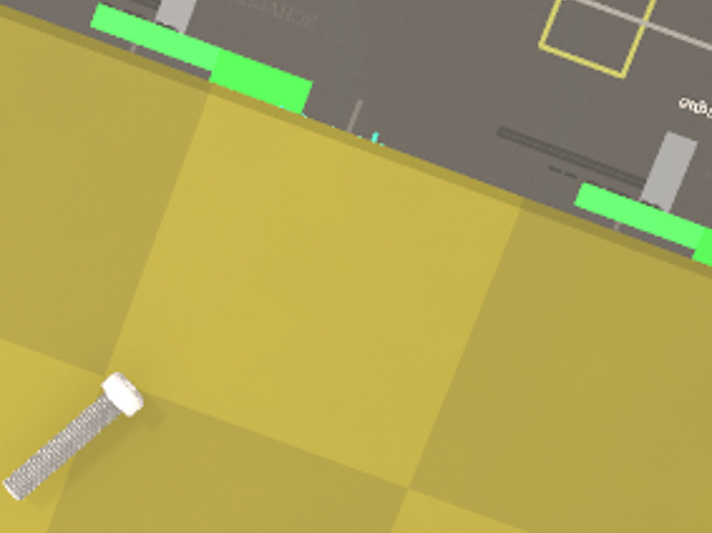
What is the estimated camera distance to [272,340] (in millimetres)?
311

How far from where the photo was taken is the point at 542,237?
0.314 metres

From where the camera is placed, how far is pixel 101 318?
30.8 centimetres

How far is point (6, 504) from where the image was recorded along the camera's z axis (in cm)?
31.0

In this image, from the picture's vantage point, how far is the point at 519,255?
0.314 meters

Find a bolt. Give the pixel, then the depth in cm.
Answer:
(76,436), 30.5 cm
